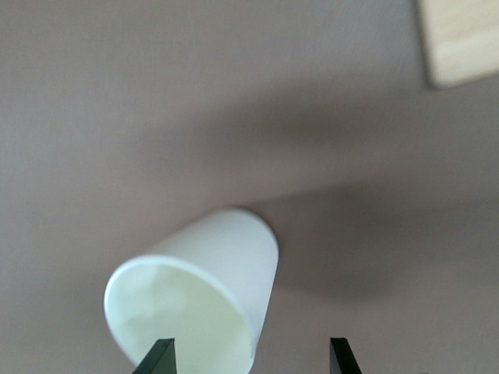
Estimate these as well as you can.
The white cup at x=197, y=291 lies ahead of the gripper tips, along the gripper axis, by 0.054 metres.
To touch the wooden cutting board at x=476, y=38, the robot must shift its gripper 0.096 metres to the right, 0.137 metres up and 0.002 metres back.
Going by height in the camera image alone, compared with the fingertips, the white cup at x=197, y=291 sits higher.
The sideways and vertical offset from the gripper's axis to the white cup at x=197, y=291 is 0.035 metres to the left and 0.011 metres up.
